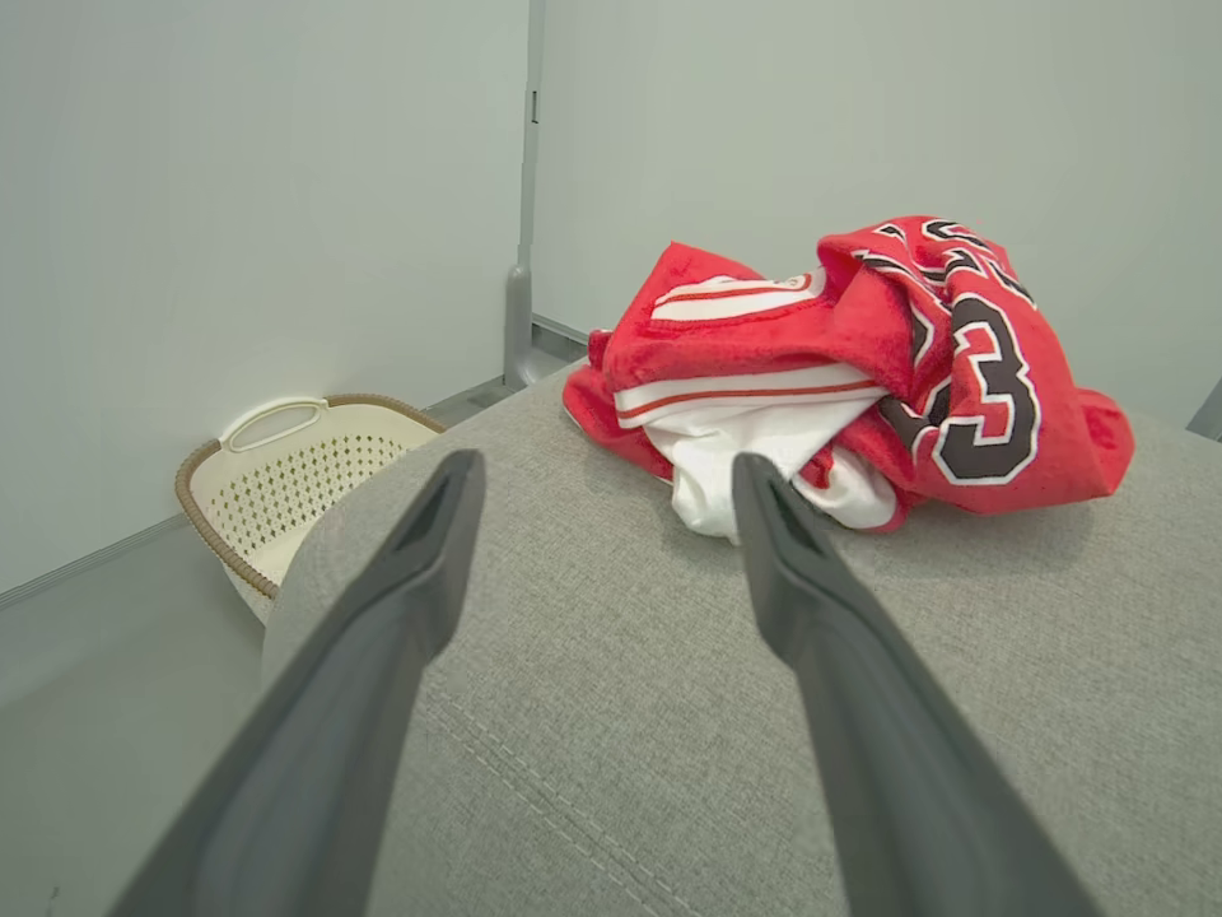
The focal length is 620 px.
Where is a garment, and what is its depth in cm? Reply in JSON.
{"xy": [875, 371], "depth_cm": 24.4}
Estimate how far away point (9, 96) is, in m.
0.392
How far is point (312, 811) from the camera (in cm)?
5.6
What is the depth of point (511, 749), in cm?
20.8
